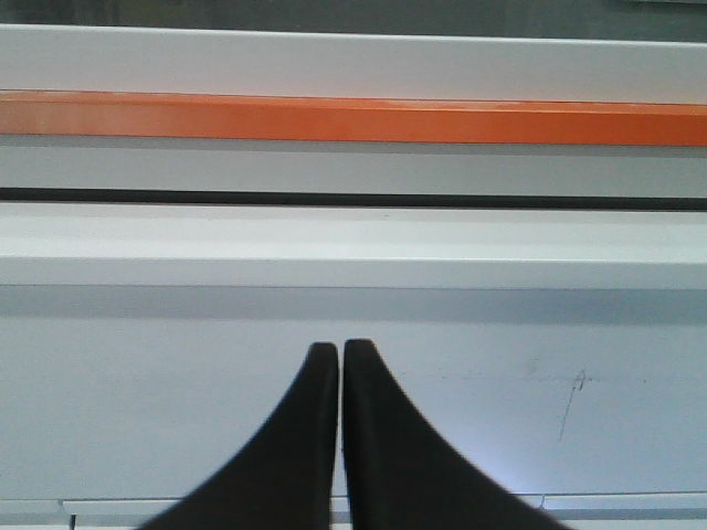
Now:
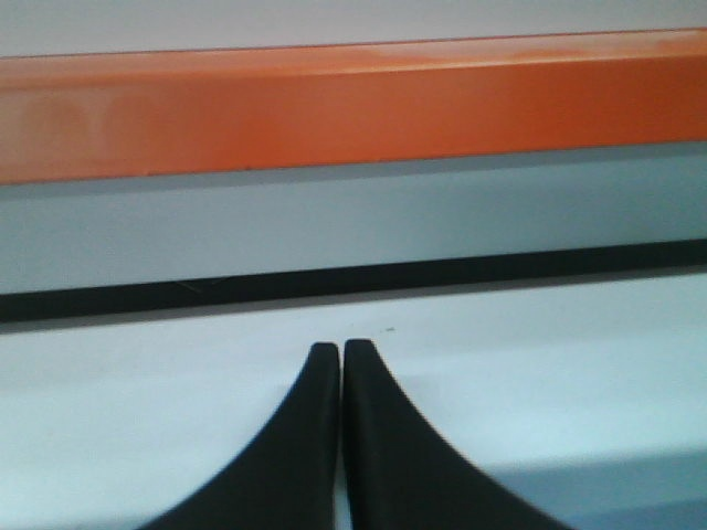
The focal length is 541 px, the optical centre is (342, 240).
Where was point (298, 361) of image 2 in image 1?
[363, 224]
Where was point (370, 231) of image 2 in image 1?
[398, 171]
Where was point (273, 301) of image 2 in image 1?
[353, 203]
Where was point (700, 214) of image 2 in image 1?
[549, 179]
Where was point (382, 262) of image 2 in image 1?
[403, 188]
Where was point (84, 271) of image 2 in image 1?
[279, 178]
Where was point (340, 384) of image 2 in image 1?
on the gripper
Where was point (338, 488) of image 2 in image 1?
on the gripper
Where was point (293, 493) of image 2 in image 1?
on the gripper
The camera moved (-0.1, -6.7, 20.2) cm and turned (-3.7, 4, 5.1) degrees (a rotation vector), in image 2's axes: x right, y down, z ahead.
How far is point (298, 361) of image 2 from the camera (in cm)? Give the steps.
Match in image 1: (363, 224)
Lens distortion: small
Corrected for the turn = (363, 224) rotated by (3.7, -4, -5.1) degrees = (322, 189)
Shift in y = 189 − 361 = -172 px
Pixels from centre = 189 − 240 = -51 px
Depth = (focal length × move down − pixels from centre × move ahead) / shift = (541 × (-6.7) − (-51) × 20.2) / (-172) = (-3624.7 − (-1030.2)) / (-172) = -2594.5 / (-172) = 15.1 cm
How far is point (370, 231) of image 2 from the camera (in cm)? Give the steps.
Match in image 1: (398, 171)
Lens distortion: small
Corrected for the turn = (398, 171) rotated by (3.7, -4, -5.1) degrees = (353, 132)
Shift in y = 132 − 231 = -99 px
Pixels from centre = 132 − 240 = -108 px
Depth = (focal length × move down − pixels from centre × move ahead) / shift = (541 × (-6.7) − (-108) × 20.2) / (-99) = (-3624.7 − (-2181.6)) / (-99) = -1443.1 / (-99) = 14.6 cm
